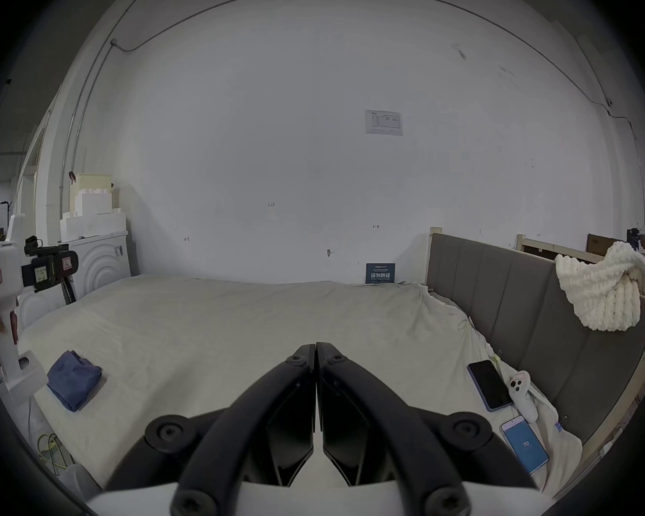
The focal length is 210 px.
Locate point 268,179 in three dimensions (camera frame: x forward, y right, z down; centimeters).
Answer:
(114.5, -31.6, -46.2)

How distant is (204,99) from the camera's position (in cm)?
103.6

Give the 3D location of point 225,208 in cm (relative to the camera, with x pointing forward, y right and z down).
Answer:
(119.3, -60.5, -30.9)

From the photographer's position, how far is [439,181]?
108.0 cm

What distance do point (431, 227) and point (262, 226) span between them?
1008 mm

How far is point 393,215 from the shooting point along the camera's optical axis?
1145 millimetres

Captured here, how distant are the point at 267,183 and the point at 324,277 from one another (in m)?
0.655

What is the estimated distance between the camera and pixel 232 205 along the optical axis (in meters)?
1.189

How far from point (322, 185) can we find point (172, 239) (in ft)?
3.715

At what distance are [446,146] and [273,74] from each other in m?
1.206

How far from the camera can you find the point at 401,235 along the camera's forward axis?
45.77 inches

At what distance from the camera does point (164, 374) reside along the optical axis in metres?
0.391

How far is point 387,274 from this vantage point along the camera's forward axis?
3.979ft

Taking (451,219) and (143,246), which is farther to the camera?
(143,246)

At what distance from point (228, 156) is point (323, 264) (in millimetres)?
906

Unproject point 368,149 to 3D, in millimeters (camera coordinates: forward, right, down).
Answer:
(1078, 266, -621)

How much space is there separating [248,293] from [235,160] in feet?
2.653

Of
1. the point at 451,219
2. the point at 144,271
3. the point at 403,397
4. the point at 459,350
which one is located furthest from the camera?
the point at 144,271

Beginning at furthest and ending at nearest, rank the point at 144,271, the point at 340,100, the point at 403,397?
the point at 144,271, the point at 340,100, the point at 403,397

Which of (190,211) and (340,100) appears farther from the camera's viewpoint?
(190,211)

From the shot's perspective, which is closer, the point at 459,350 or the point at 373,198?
the point at 459,350

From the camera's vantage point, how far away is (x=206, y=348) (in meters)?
0.536

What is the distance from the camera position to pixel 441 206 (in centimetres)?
111.1
